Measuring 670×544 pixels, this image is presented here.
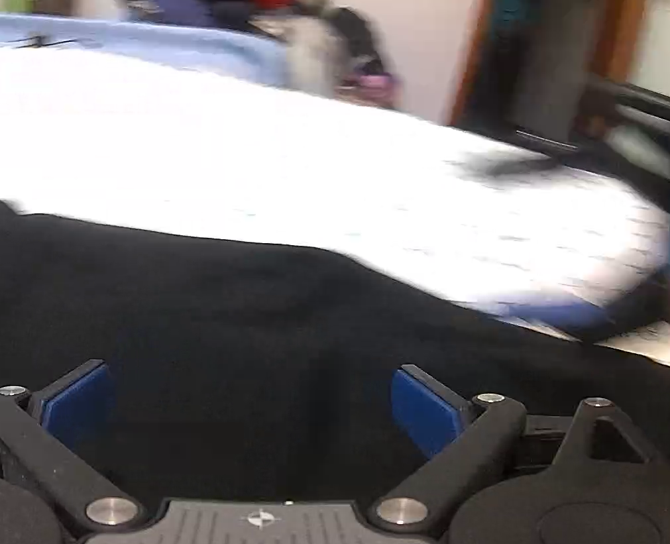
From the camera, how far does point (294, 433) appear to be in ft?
0.657

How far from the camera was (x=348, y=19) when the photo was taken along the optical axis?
7.453 ft

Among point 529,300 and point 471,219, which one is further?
point 471,219

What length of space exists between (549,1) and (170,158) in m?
4.249

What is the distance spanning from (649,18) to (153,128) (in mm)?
1676

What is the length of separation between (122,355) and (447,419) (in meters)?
0.150

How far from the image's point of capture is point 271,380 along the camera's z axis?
0.719ft

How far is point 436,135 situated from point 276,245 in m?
0.497

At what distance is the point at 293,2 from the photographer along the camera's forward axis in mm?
2030

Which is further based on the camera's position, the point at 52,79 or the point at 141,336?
the point at 52,79

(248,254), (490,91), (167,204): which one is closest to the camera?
(248,254)

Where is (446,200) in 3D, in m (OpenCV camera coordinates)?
(0.114, -0.071, 0.493)

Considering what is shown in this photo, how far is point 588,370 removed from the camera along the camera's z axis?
26.8 cm

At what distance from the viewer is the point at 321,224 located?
373 millimetres

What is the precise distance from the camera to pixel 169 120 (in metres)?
0.506

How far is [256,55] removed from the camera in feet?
3.671

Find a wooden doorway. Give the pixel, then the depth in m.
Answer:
(557, 5), 3.406 m

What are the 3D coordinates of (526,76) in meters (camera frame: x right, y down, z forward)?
(1.714, -1.651, 3.841)
